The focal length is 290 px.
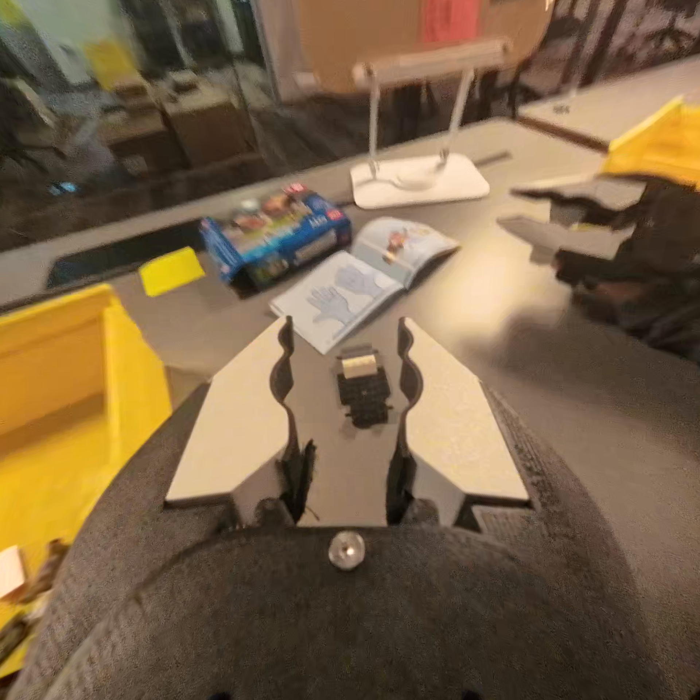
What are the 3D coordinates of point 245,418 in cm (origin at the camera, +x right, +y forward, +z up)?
(-2.9, 8.0, -1.9)

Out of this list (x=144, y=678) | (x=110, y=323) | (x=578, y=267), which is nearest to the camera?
(x=144, y=678)

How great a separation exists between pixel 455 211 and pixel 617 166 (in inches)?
7.44

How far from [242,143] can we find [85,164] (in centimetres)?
158.0

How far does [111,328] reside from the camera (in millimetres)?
221

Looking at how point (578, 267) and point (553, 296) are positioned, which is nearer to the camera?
point (578, 267)

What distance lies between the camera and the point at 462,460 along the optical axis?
70 mm

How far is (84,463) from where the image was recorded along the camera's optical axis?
26.1 cm

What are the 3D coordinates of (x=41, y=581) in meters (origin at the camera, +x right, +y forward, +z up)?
(-0.213, 0.203, -0.160)

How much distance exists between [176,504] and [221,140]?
2.987 meters

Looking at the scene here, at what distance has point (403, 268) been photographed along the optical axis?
0.363 metres

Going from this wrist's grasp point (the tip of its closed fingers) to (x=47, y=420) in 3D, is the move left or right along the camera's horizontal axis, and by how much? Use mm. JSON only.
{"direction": "left", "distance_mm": 298}

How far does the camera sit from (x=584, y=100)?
675 millimetres

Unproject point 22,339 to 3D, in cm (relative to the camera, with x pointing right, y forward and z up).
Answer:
(-27.2, 24.4, 0.9)

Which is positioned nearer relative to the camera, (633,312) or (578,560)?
(578,560)

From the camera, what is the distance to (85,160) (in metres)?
2.760

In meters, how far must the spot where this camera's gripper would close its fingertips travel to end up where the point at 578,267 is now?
0.238

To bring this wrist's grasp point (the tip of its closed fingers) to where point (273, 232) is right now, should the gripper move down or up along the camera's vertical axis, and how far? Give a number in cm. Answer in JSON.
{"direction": "up", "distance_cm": 13.8}

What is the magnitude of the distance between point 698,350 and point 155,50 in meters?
7.038

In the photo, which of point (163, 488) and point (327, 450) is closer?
point (163, 488)

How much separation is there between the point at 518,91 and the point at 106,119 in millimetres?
3217

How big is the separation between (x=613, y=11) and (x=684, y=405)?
3.320 m

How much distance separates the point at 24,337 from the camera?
243mm

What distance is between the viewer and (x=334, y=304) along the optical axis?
1.134 ft

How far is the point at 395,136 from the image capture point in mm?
2415

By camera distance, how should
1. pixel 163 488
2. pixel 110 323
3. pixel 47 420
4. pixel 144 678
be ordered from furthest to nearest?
pixel 47 420 → pixel 110 323 → pixel 163 488 → pixel 144 678

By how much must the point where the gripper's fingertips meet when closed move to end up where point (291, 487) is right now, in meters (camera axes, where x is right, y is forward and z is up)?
(-0.045, 0.074, -0.121)
